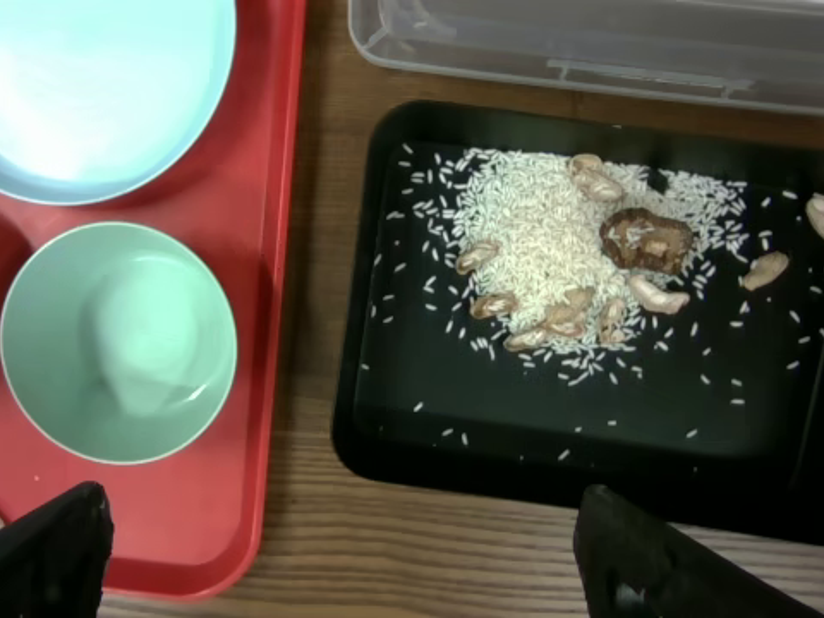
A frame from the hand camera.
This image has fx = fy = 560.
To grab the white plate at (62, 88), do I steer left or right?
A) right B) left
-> B
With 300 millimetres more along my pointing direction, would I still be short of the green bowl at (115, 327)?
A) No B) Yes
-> A
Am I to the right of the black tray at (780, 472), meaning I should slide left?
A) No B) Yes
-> A
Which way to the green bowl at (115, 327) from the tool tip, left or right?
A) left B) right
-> A
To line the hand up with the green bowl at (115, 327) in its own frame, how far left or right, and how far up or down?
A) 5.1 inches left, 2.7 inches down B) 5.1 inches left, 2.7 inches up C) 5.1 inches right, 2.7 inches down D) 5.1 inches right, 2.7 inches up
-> A
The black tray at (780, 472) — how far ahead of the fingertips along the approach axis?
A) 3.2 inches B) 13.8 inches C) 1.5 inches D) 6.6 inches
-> D
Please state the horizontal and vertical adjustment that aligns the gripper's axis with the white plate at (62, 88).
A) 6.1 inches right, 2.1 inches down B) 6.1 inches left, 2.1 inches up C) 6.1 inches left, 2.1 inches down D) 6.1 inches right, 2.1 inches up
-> B
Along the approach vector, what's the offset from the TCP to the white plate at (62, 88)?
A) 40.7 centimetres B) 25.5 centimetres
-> B
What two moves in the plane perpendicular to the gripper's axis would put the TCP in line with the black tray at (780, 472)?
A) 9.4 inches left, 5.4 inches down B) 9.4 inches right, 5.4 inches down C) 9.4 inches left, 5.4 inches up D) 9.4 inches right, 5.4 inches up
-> B
